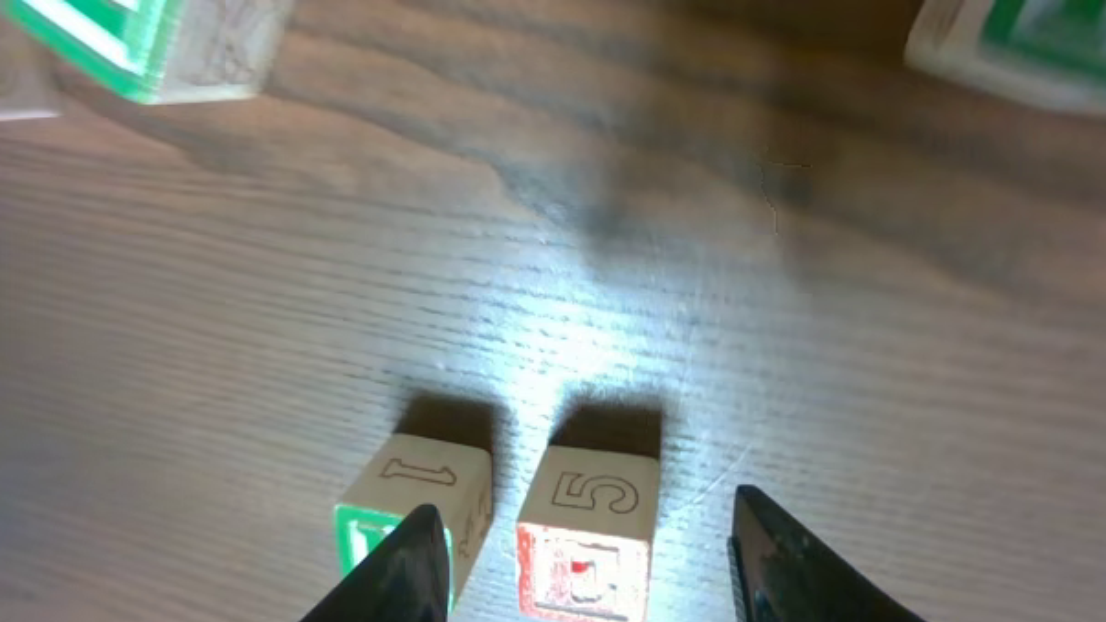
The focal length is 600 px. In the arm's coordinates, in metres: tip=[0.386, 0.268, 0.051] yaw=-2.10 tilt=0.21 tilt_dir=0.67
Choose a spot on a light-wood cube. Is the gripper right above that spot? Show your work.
Light-wood cube: pixel (21, 74)
Where the gripper would land: (617, 388)
Offset right in the image ≈ -0.140 m
Offset up in the image ≈ 0.072 m
Image right, in the arm's axes = (cos(yaw), sin(yaw)) = (cos(-2.10), sin(-2.10)) = (-0.505, -0.863)
Image up, in the arm's axes = (-sin(yaw), cos(yaw)) = (0.863, -0.505)
Move = offset right * image right + offset up * image up = -0.140 * (-0.505, -0.863) + 0.072 * (0.863, -0.505) = (0.133, 0.084) m
New position = tip + move = (0.386, 0.268) + (0.133, 0.084) = (0.519, 0.352) m
Length of the move = sqrt(0.133^2 + 0.084^2) = 0.157 m
Lined up (within 0.02 m)? 0.157 >= 0.02, so no
